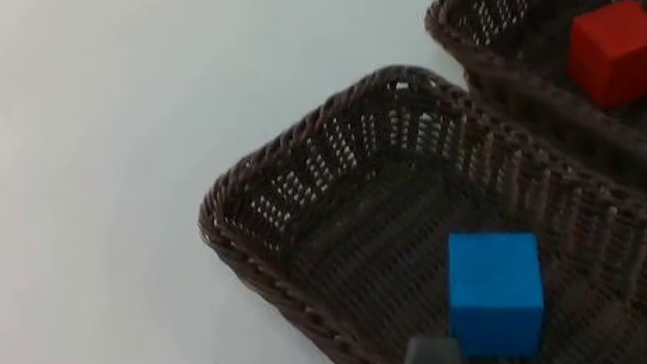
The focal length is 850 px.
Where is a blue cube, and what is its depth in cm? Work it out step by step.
Position in the image: (495, 268)
Edges: (495, 234), (495, 356)
Span in the image = 356 - 234 = 122 px
Real span ~ 6.8 cm
Depth = focal length * real span / span in the image = 850 * 6.8 / 122 = 47.4 cm
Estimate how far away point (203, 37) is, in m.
0.718
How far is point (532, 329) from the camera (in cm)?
46.1
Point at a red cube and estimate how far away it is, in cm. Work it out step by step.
Position in the image: (622, 48)
Edges: (603, 7), (637, 99)
Span in the image = sqrt((637 - 603)**2 + (99 - 7)**2) = 98 px
Real span ~ 6.9 cm
Depth = focal length * real span / span in the image = 850 * 6.9 / 98 = 59.8 cm
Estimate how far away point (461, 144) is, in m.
0.567
